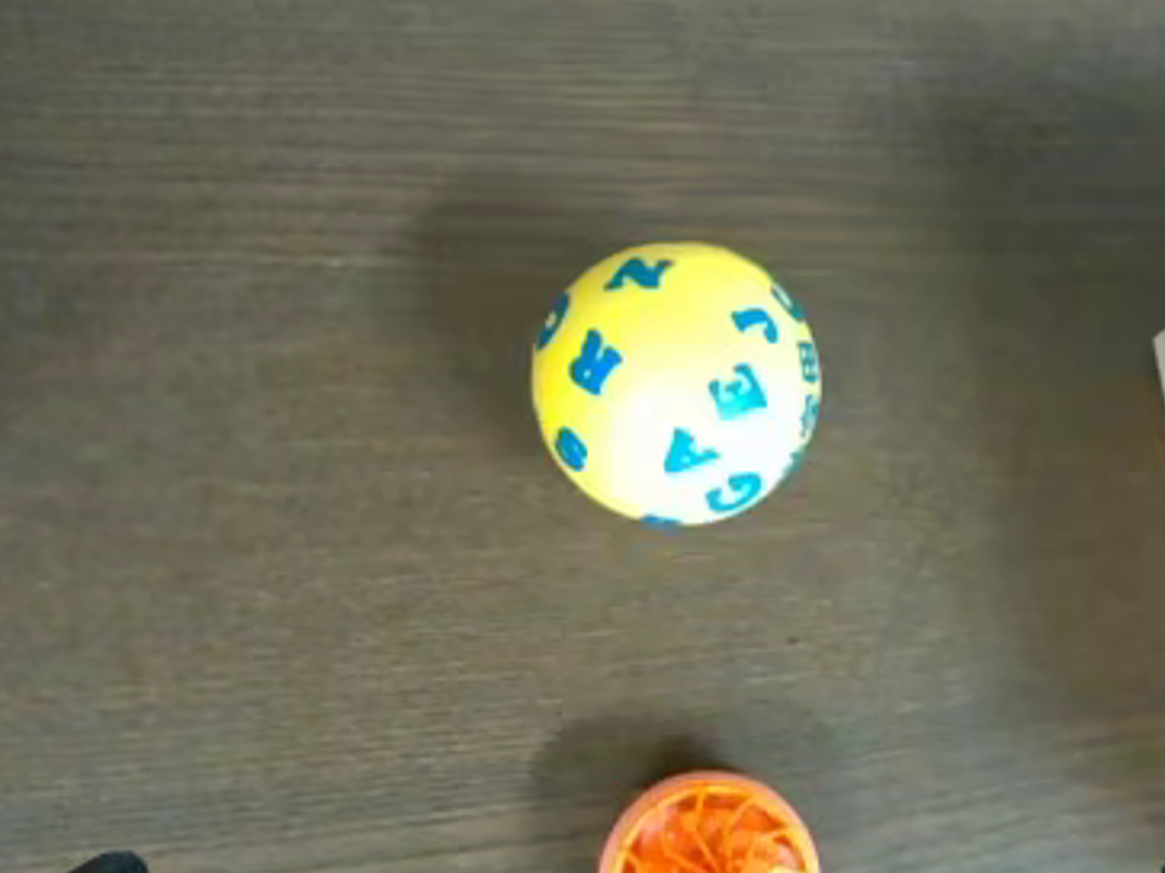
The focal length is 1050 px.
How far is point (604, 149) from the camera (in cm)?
28.9
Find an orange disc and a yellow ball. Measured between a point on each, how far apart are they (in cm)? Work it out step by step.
Orange disc: pixel (710, 868), depth ≈ 23.7 cm
Yellow ball: pixel (675, 341), depth ≈ 21.6 cm
Offset across the image ≈ 11.6 cm
Depth offset = 23.7 - 21.6 = 2.1 cm
Distance = √(offset across the image² + depth offset²) = √(11.6² + 2.1²) = 11.8 cm
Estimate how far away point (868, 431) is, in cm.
28.7
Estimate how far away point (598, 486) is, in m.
0.232
